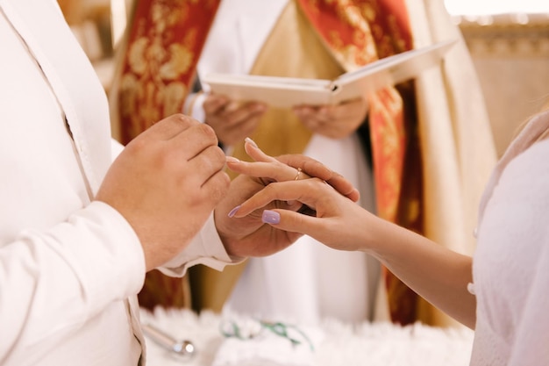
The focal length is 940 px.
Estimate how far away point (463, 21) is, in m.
1.652
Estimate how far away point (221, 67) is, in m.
1.556
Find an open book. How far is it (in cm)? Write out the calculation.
Position in the image: (329, 88)
Endpoints: (211, 91), (450, 47)
Size in pixels = √((450 - 211)² + (91 - 47)²) = 243 px
Actual size ≈ 32.8 cm
Depth = focal length · actual size / size in pixels = 940 · 32.8 / 243 = 126.9 cm
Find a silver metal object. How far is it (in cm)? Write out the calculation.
Position in the image: (169, 341)
Endpoints: (141, 326), (194, 354)
Size in pixels = √((194 - 141)² + (354 - 326)²) = 60 px
Actual size ≈ 8.2 cm
Depth = focal length · actual size / size in pixels = 940 · 8.2 / 60 = 128.5 cm
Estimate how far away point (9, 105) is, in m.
0.797
